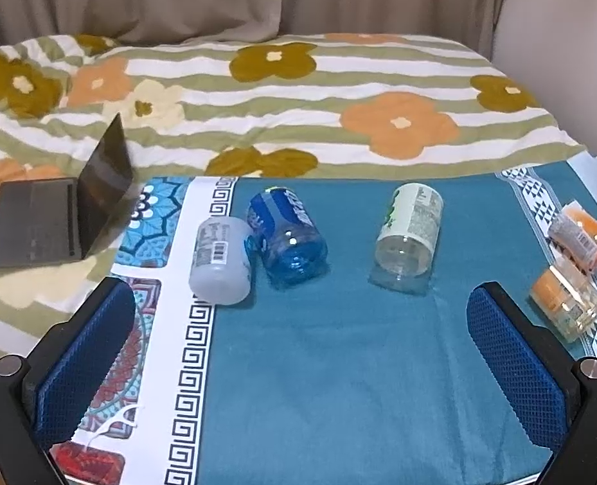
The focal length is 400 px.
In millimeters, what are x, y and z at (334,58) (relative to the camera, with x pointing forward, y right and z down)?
(1116, 111, -561)

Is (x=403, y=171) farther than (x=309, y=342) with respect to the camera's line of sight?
Yes

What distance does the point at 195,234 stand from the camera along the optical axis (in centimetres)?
46.6

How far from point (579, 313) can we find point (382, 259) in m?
0.221

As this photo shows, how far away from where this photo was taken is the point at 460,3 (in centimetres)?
130.9

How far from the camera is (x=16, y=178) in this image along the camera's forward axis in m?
0.804

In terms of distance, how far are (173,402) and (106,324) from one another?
0.922 feet

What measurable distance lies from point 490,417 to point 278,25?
1294 mm

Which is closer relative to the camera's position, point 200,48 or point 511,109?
point 511,109

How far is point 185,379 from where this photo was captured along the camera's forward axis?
35.0cm

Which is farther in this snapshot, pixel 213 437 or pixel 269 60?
pixel 269 60

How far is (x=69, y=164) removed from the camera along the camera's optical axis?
86.4 centimetres

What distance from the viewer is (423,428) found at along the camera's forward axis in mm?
316

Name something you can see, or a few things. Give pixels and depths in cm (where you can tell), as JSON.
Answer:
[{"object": "flowered blanket", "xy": [241, 96], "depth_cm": 101.5}, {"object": "blue cup", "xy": [288, 238], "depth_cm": 38.9}, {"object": "white cup", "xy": [220, 258], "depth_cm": 37.1}, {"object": "open laptop", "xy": [62, 206], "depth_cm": 77.1}, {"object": "green-labelled clear cup", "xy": [407, 236]}, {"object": "small table", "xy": [338, 385], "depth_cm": 34.9}]

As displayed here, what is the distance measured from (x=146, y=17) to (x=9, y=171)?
868mm

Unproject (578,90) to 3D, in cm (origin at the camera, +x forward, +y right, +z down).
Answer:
(93.7, 87.6, -42.9)

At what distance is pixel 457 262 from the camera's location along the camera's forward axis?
0.435 m

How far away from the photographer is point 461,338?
14.67 inches
